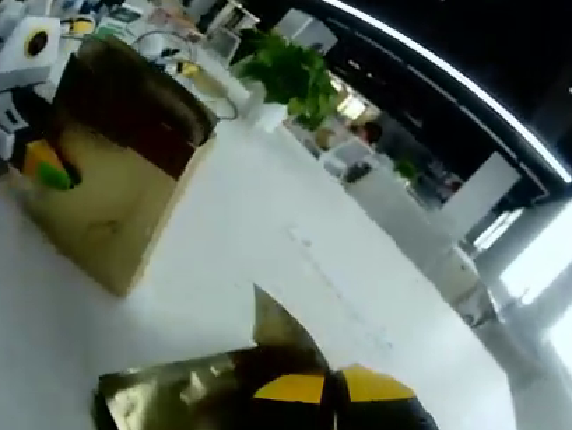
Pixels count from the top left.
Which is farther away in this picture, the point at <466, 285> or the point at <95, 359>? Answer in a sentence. The point at <466, 285> is further.
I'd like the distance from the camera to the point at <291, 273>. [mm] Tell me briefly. Estimated at 432 mm.
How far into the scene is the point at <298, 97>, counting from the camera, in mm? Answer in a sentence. I'd estimate 823 mm.
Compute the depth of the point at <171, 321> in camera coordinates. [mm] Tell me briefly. About 239 mm.
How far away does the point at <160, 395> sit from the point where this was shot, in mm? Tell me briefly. 155 mm from the camera.
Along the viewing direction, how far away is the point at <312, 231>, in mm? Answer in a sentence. The depth is 601 mm.
